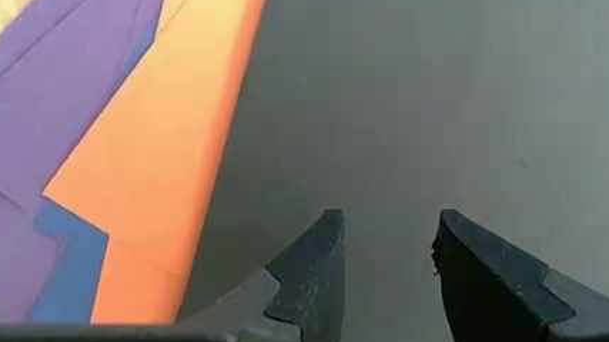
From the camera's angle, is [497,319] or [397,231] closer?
[497,319]

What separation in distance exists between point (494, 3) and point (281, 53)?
0.067 meters

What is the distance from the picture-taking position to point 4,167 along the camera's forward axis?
0.116 meters

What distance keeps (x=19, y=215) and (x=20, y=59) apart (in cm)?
3.7

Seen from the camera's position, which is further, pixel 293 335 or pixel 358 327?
pixel 358 327

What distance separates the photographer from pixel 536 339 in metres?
0.059

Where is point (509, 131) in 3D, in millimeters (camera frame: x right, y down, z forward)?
(63, -12, 135)

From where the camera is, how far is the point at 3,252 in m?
0.117

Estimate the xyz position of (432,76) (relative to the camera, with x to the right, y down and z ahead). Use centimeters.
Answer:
(3.8, -2.8, 13.1)

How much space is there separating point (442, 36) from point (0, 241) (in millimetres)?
126

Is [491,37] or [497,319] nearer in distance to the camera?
[497,319]

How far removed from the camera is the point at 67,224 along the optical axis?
0.119 meters

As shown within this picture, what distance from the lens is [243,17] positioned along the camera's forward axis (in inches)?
4.78

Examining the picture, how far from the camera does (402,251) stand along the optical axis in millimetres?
132

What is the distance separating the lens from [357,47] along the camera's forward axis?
0.127m

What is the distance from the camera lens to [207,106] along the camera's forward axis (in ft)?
0.399

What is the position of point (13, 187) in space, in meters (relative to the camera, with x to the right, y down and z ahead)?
(-0.069, 0.004, 0.117)

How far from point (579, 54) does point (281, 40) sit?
0.095 meters

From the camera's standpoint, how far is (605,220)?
14.3cm

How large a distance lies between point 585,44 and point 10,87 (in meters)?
0.162

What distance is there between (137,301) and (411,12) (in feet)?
0.352
